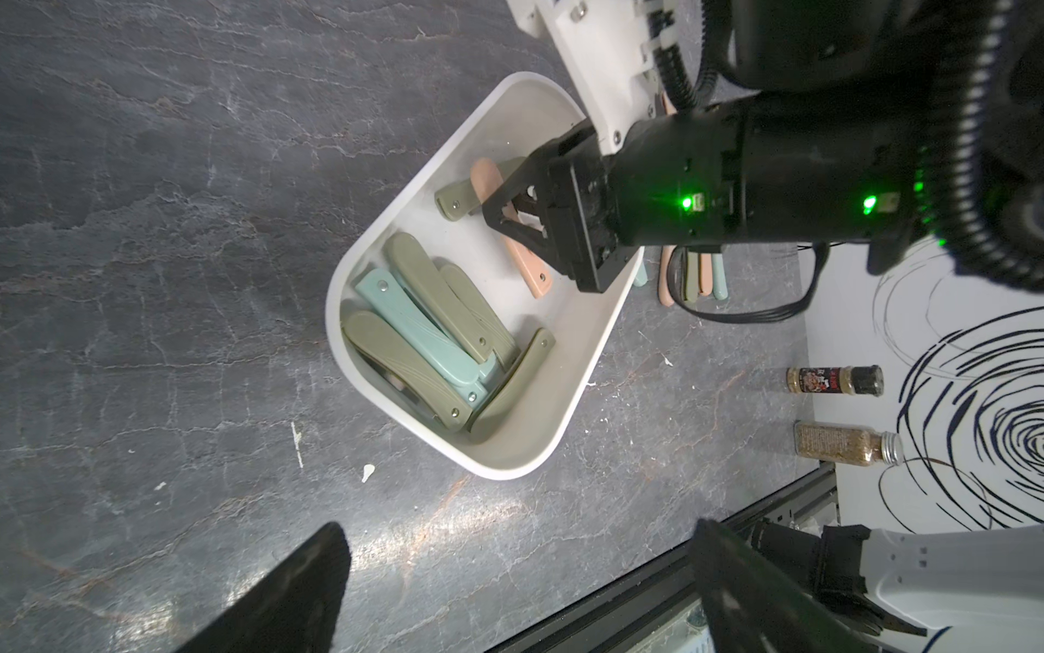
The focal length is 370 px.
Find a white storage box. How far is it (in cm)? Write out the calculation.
Location: (516, 454)
Edges: (403, 189), (595, 362)
Size in the image = √((595 - 403)² + (362 - 189)²) = 258 px
Actual size ≈ 16.4 cm
Distance = focal length × actual size / size in the image = 370 × 16.4 / 258 = 23.5 cm
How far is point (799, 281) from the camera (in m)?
0.65
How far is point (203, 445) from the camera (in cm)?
19.1
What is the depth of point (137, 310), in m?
0.18
